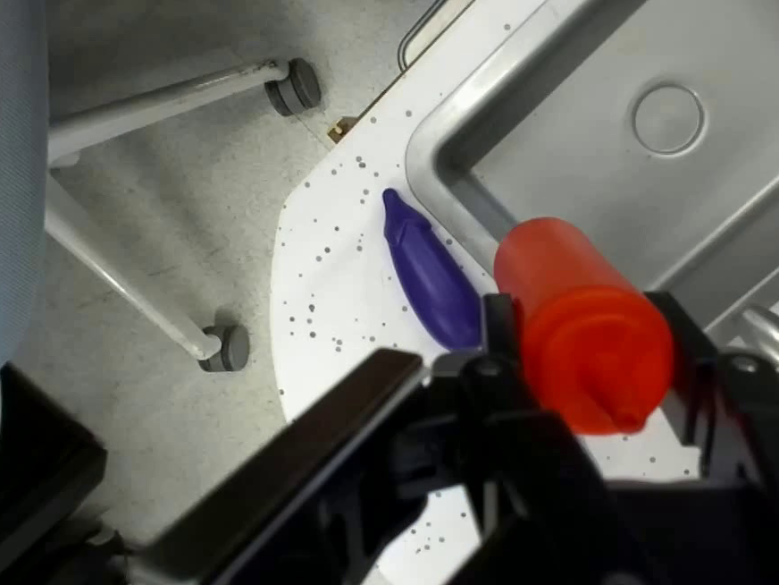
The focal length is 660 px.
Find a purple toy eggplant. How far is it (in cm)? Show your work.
Pixel: (440, 292)
Edge pixels: (403, 287), (450, 256)
Apparent size = √((450 − 403)² + (287 − 256)²) = 56 px
Real size ≈ 2.7 cm
Depth = focal length × real size / apparent size = 660 × 2.7 / 56 = 31.8 cm
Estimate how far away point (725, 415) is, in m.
0.111
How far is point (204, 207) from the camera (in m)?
0.883
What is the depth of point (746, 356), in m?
0.129
